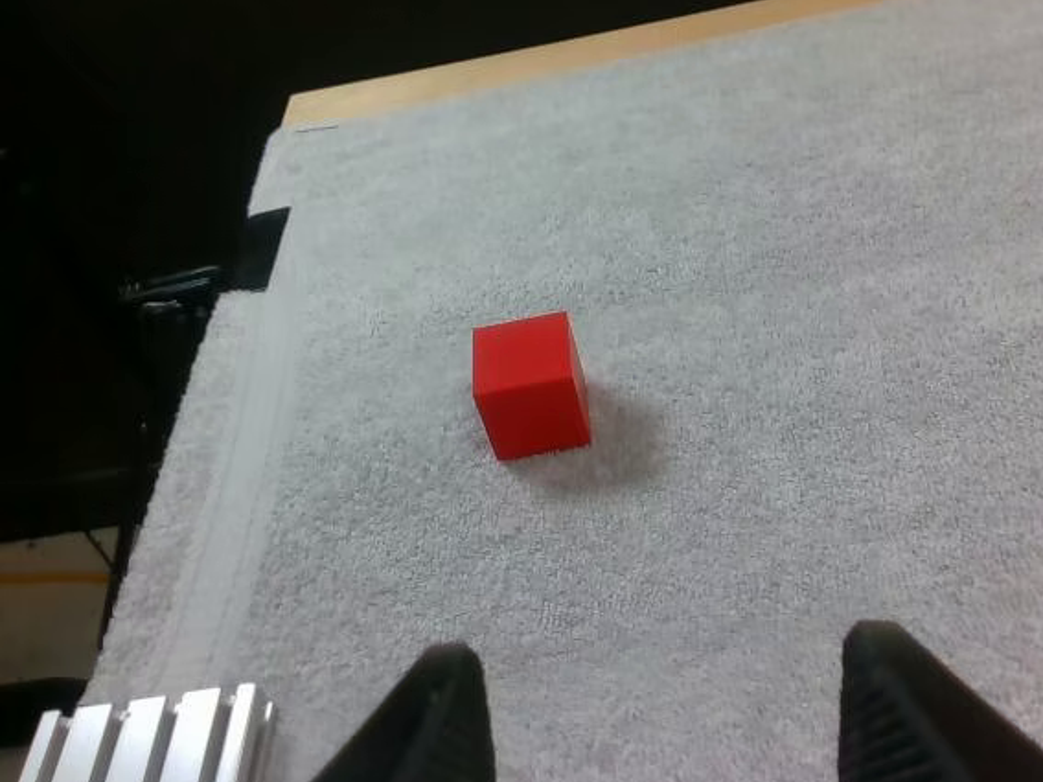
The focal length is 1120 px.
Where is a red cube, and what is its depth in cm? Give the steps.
Location: (528, 381)
Opposite edges: (515, 320), (541, 452)
Span in the image = sqrt((541 - 515)^2 + (452 - 320)^2) = 135 px
Actual span ≈ 5.3 cm
Depth = focal length * actual span / span in the image = 1120 * 5.3 / 135 = 44.0 cm
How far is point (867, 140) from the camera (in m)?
0.557
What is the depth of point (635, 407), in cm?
45.5
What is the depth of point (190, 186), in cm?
108.7
